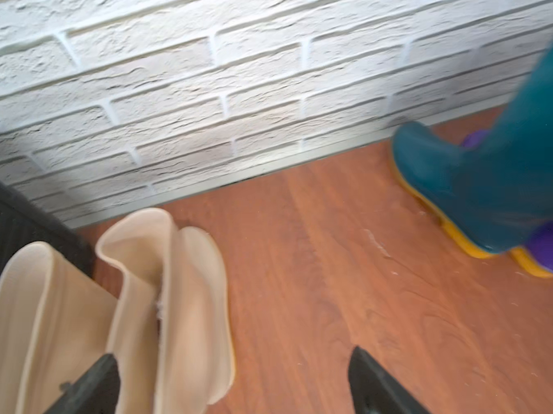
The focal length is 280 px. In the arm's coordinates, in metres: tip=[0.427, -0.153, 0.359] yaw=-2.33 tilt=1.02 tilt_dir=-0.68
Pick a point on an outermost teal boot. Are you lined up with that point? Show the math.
Outermost teal boot: pixel (506, 179)
Spot straight below the gripper: (269, 377)
Offset right in the image ≈ 0.306 m
Offset up in the image ≈ 0.191 m
Image right, in the arm's axes = (cos(yaw), sin(yaw)) = (cos(-2.33), sin(-2.33)) = (-0.688, -0.725)
Image up, in the arm's axes = (-sin(yaw), cos(yaw)) = (0.725, -0.688)
Move = offset right · image right + offset up · image up = 0.306 · (-0.688, -0.725) + 0.191 · (0.725, -0.688) = (-0.072, -0.353) m
Target = tip + move = (0.427, -0.153) + (-0.072, -0.353) = (0.355, -0.506) m
Length of the move = √((-0.072)² + (-0.353)²) = 0.360 m
Lined up (within 0.02 m)? 0.360 ≥ 0.02, so no
